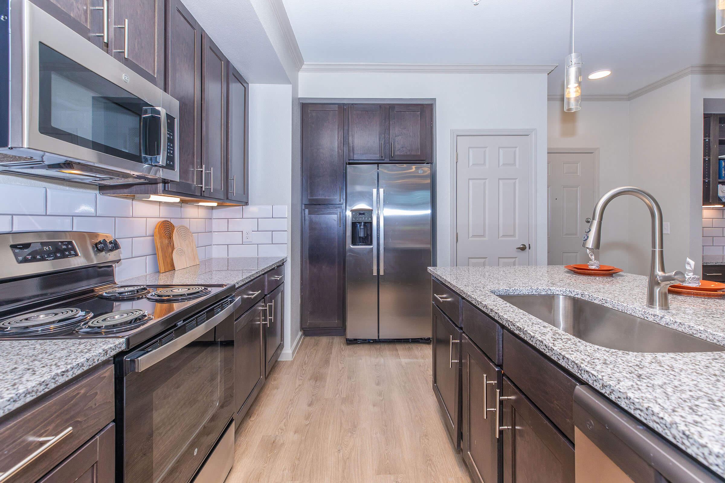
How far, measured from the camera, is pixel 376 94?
132 inches

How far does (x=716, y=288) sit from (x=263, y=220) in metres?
2.72

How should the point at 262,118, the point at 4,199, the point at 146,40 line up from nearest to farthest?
1. the point at 4,199
2. the point at 146,40
3. the point at 262,118

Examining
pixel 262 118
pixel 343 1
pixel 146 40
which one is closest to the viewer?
pixel 146 40

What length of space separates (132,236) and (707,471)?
2.17m

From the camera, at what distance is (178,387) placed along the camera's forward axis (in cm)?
108

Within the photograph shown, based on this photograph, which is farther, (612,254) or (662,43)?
(612,254)

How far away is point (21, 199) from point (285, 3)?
208cm

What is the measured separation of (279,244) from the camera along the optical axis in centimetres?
283

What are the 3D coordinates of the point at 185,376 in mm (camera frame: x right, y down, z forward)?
(-604, 460, 1120)

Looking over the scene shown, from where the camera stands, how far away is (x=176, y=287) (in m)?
1.50

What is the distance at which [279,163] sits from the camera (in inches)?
111

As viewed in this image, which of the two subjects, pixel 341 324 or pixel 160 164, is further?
pixel 341 324

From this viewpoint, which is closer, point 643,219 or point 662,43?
point 662,43

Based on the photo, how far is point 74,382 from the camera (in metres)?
0.69

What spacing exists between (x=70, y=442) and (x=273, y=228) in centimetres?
222

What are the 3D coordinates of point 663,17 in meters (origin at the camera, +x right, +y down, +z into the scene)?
(2.36, -1.76, 2.58)

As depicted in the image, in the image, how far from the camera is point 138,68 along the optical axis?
4.43 feet

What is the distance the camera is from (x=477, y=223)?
339 cm

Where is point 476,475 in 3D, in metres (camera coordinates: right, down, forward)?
(0.44, 0.91, 1.28)

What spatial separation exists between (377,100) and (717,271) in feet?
12.5

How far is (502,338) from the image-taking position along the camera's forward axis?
3.52ft

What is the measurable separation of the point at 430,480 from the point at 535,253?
258 cm
